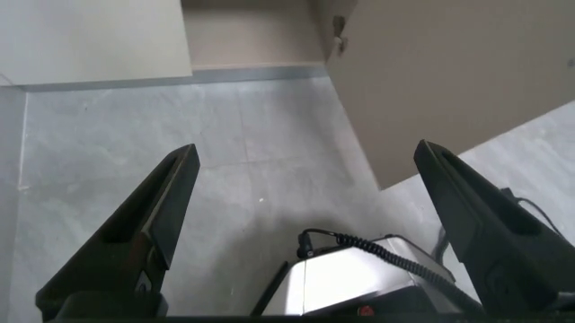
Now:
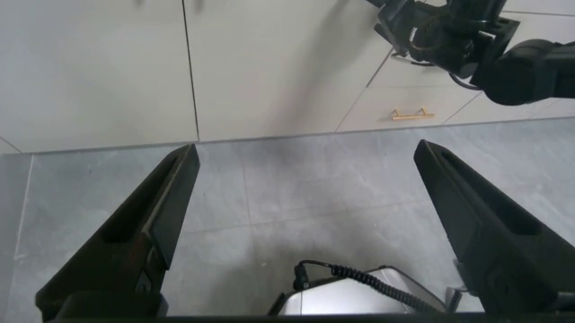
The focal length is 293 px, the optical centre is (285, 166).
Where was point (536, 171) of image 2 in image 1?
[541, 117]
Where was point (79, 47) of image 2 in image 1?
out of view
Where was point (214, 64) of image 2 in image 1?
out of view
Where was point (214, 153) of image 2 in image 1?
[210, 93]
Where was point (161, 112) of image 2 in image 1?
[152, 39]
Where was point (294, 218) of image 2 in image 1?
[291, 157]
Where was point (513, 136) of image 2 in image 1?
hidden
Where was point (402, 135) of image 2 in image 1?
hidden
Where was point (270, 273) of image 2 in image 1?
[268, 208]
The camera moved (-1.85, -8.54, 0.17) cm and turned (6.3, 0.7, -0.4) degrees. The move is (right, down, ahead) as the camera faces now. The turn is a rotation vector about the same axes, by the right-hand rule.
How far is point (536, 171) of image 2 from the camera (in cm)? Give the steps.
In image 1: (541, 117)
Lens distortion: too large to triangulate
Estimated depth ≈ 118.8 cm
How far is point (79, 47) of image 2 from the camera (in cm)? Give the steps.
In image 1: out of view, so can't triangulate
Estimated depth ≈ 44.3 cm
